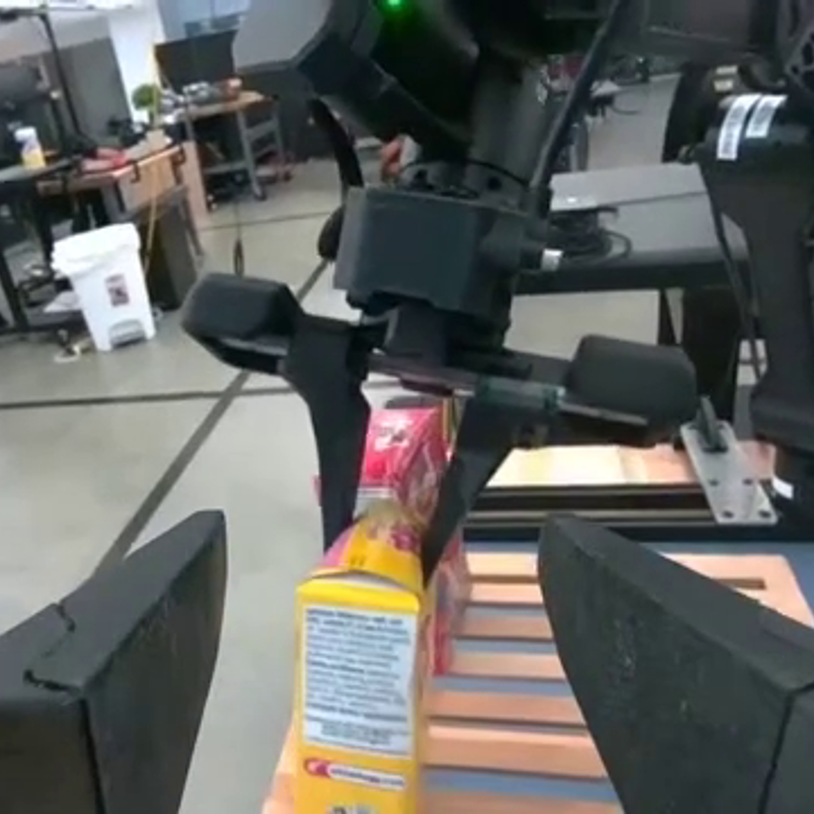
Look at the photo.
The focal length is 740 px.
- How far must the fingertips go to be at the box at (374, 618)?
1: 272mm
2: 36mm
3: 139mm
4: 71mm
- 3
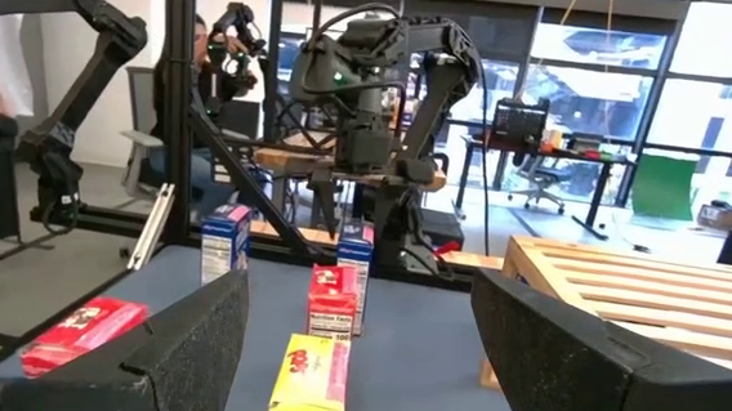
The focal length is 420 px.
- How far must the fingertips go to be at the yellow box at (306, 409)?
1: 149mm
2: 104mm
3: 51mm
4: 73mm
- 1
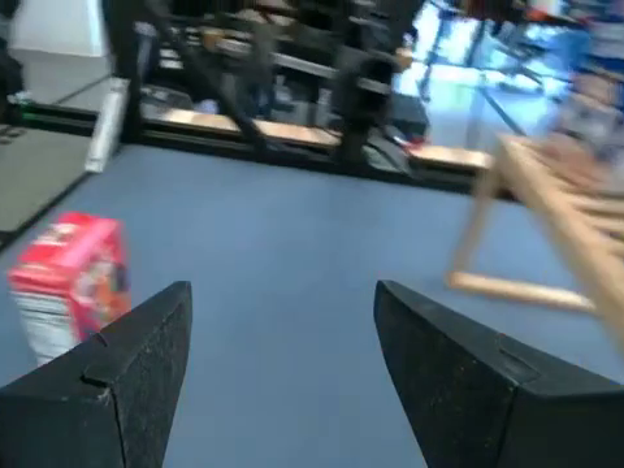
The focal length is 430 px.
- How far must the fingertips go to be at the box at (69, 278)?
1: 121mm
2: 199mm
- 2
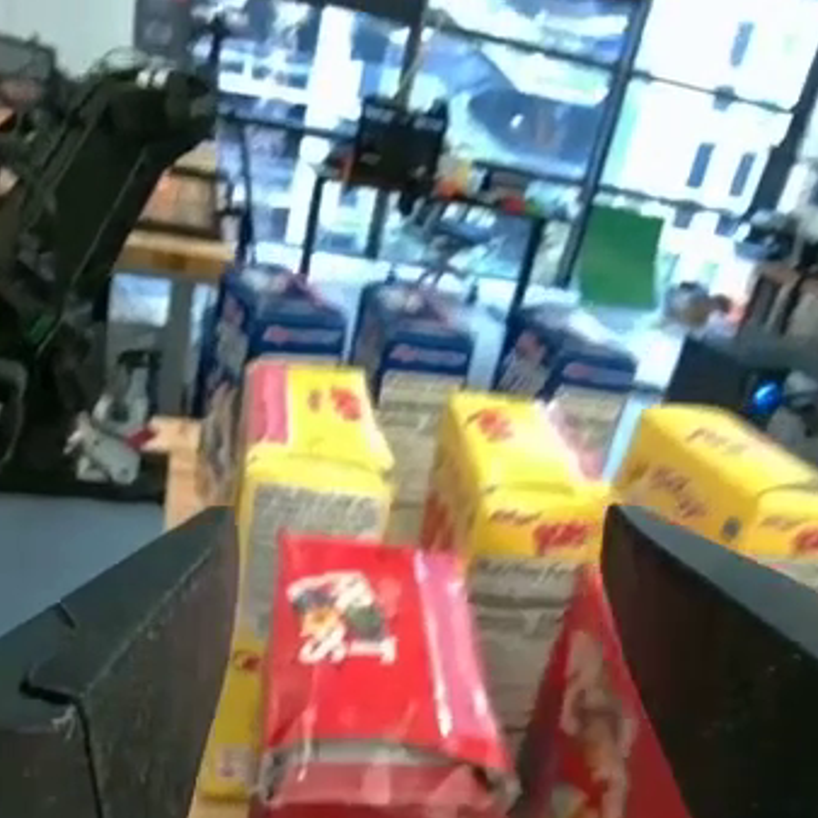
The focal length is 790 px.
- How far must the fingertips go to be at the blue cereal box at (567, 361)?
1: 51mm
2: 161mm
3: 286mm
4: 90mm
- 3
